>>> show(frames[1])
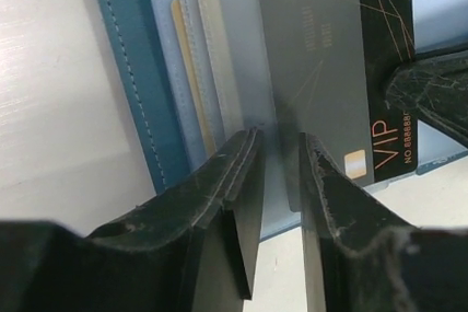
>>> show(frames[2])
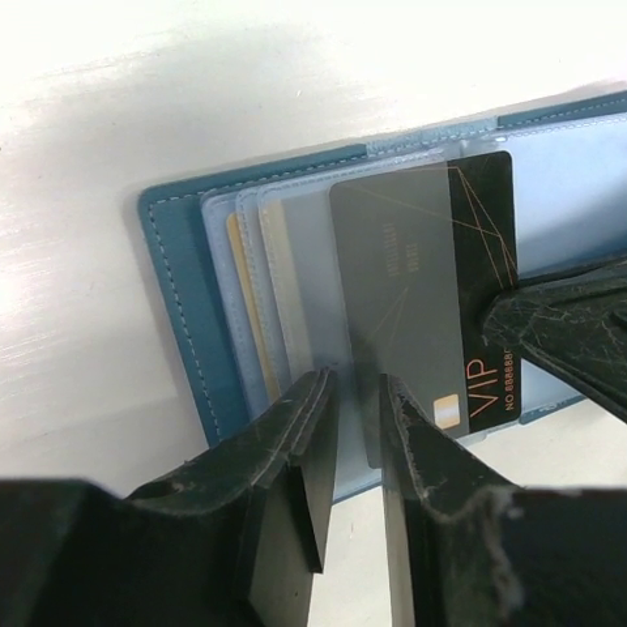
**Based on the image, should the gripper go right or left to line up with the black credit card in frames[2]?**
Right.

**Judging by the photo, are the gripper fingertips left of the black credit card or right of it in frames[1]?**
Left.

